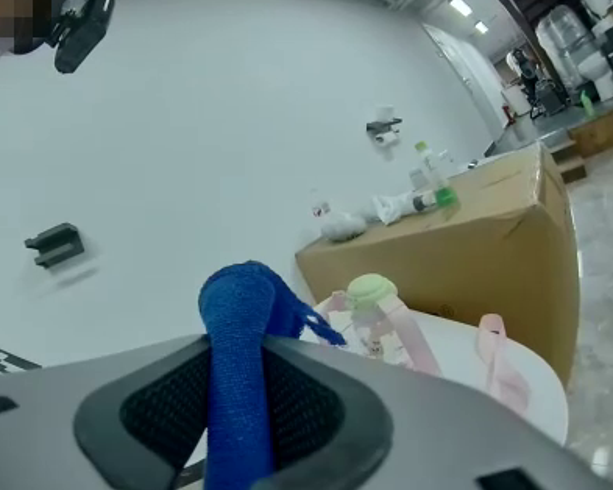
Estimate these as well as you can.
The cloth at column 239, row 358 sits 8.7 cm from the camera.
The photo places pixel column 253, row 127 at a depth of 100.3 cm.
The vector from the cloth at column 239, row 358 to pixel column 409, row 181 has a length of 166.8 cm.
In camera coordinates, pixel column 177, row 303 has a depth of 75.1 cm.
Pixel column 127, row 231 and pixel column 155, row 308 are 30.0 cm apart.
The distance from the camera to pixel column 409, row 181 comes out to 152.9 cm.
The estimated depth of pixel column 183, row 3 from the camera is 88.7 cm.
